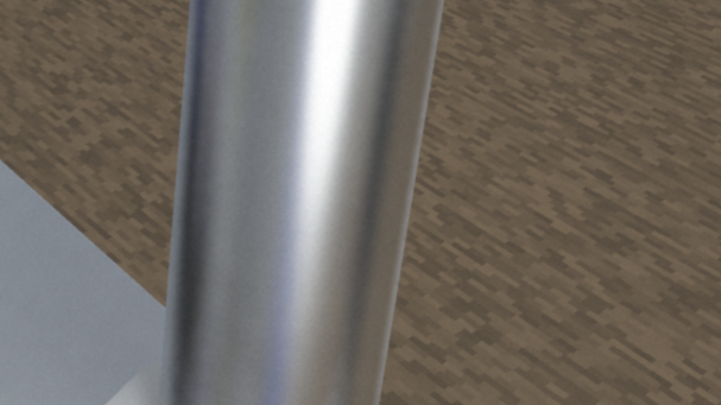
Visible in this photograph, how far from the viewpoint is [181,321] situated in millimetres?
275

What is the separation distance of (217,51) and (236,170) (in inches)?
1.00

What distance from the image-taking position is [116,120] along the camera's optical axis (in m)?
2.27

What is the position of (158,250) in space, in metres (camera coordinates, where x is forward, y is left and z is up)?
(1.965, 0.337, -0.079)

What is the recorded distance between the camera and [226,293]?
26.3 centimetres

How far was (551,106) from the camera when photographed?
87.91 inches

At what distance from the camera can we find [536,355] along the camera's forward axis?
1.73 metres

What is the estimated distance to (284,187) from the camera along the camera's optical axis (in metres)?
0.25

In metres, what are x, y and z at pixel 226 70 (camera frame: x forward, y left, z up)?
(0.247, 0.028, 0.028)

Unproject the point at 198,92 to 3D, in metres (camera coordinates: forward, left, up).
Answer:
(0.255, 0.035, 0.024)

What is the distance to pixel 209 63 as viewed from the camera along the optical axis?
249 mm

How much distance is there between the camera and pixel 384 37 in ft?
0.80

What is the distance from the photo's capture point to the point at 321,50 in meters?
0.24

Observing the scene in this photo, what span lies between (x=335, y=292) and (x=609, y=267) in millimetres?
1661
